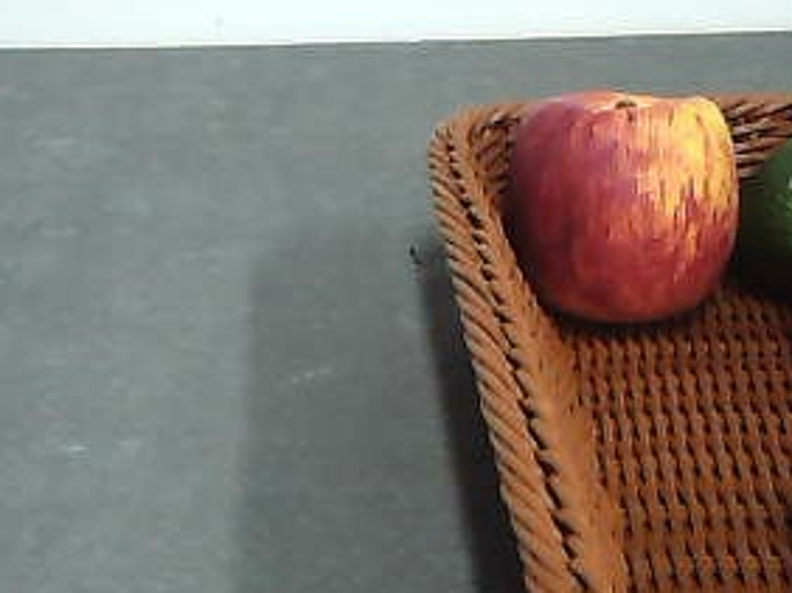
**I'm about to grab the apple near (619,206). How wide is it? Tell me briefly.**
In reality, the apple near (619,206) is 6.8 centimeters wide.

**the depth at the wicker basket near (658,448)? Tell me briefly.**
The camera sees the wicker basket near (658,448) at a depth of 35.3 centimeters.

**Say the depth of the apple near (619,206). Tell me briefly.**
Along the camera's viewing axis, the apple near (619,206) is 37.1 centimeters out.

